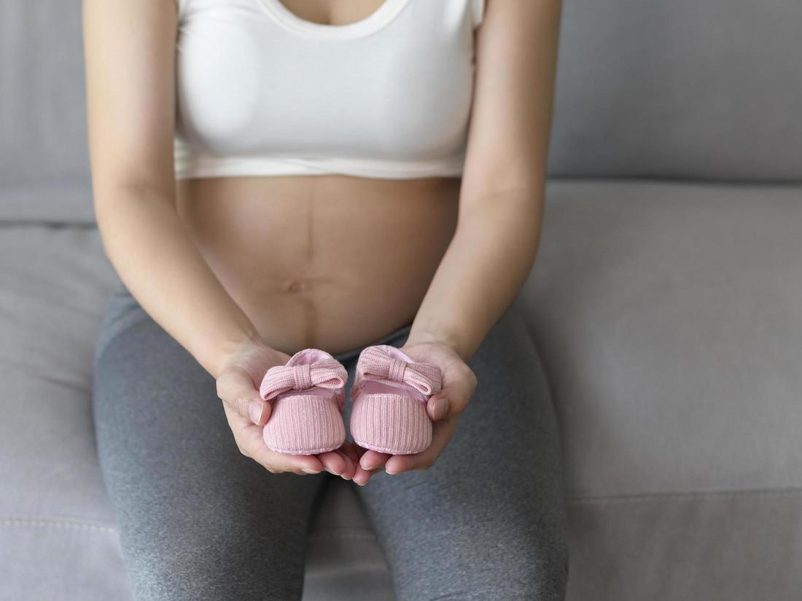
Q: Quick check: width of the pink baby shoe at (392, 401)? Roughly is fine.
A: Around 70 millimeters, I'd say.
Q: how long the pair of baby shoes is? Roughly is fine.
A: Maybe 136 millimeters.
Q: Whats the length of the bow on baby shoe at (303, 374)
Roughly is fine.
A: around 64 millimeters
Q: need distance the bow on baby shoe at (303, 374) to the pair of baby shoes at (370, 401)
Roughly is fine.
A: Looks like 55 millimeters.
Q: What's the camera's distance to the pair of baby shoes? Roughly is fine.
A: Approximately 1175 millimeters.
